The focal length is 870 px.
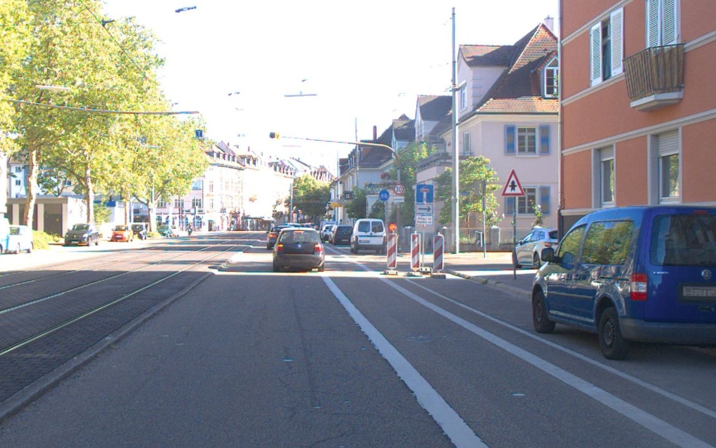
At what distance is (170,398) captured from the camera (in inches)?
303

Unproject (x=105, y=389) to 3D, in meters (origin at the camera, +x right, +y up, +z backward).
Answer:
(-2.36, -1.47, -8.00)

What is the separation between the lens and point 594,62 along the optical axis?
23.7m

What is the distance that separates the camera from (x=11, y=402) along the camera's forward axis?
6962 mm

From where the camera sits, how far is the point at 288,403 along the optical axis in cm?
740

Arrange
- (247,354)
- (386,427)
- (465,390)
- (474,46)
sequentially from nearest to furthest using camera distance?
(386,427), (465,390), (247,354), (474,46)

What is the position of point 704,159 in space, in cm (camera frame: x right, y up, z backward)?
(689, 123, -1777)

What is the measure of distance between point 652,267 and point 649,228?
229 centimetres

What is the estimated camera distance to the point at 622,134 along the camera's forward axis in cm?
2177

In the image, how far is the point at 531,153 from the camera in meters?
47.2

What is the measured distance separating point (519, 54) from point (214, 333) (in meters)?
39.7

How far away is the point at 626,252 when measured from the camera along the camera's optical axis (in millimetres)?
11040

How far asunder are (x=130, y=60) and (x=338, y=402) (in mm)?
46823

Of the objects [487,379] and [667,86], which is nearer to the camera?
[487,379]

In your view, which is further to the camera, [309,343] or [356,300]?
[356,300]

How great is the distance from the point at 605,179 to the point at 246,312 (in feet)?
40.8

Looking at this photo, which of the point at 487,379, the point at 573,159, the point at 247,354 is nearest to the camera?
the point at 487,379

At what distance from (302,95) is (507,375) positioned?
34.9 m

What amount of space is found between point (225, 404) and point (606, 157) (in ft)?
59.3

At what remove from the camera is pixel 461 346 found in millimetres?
11357

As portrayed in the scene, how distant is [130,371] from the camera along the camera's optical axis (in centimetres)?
898

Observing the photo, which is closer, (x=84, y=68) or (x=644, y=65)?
(x=644, y=65)

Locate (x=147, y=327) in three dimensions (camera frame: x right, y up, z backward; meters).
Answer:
(-3.12, -1.46, -12.73)
